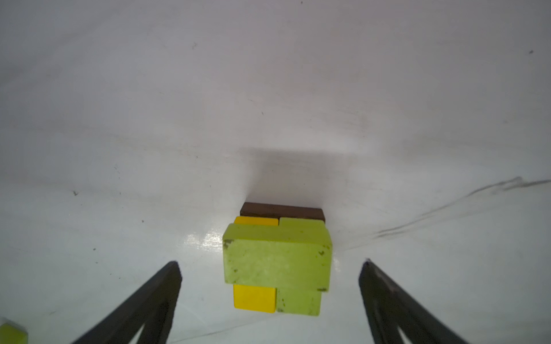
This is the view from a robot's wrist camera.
Q: Sorting by position in the frame with the highest in the image listed first, which of the brown block @ (251, 209) or the yellow block @ (251, 297) comes first?
A: The brown block.
Q: If the image is read out row by row starting from the top, is the brown block @ (251, 209) reached after the yellow block @ (251, 297)?
A: No.
